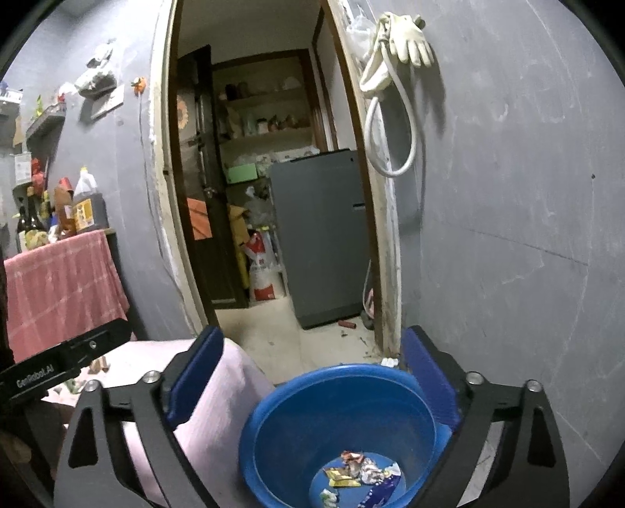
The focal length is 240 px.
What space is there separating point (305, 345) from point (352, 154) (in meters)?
0.953

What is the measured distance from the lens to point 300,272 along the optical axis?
115.6 cm

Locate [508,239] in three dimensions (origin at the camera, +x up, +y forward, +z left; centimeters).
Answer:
(4.5, 38.1, -42.5)

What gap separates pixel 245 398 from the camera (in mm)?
289

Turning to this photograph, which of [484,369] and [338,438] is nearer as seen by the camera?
[338,438]

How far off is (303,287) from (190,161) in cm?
113.1

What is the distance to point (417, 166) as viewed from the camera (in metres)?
0.687

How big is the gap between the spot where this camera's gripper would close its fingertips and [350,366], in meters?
0.275

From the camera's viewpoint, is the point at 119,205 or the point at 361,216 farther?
the point at 361,216

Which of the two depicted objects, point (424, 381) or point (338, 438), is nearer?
point (424, 381)

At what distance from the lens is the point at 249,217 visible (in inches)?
66.89

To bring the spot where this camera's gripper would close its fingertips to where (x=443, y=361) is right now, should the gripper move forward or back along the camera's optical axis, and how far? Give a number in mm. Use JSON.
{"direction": "back", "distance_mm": 53}

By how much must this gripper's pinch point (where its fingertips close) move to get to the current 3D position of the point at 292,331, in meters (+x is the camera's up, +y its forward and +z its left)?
(-0.351, 1.140, 0.097)

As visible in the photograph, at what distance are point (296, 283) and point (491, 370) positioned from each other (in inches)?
36.37

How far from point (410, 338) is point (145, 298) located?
2.937 ft

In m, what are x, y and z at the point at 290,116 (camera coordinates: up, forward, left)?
(1.221, 1.771, 0.162)

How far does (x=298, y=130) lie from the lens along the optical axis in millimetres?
1821

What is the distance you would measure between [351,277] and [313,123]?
1355 millimetres

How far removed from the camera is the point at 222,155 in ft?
5.777

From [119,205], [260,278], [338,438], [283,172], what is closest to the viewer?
[338,438]

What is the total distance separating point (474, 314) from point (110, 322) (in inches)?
28.38

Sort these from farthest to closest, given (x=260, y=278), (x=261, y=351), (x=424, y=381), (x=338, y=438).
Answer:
(x=260, y=278)
(x=261, y=351)
(x=338, y=438)
(x=424, y=381)

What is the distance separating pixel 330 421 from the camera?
37.5 cm

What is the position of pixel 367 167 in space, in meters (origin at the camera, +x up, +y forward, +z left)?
(0.317, 0.764, -0.198)

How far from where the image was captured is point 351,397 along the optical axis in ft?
1.194

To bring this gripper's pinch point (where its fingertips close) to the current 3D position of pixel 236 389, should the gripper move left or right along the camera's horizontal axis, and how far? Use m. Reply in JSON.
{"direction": "left", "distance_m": 0.100}

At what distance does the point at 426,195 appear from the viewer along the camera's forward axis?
683 mm
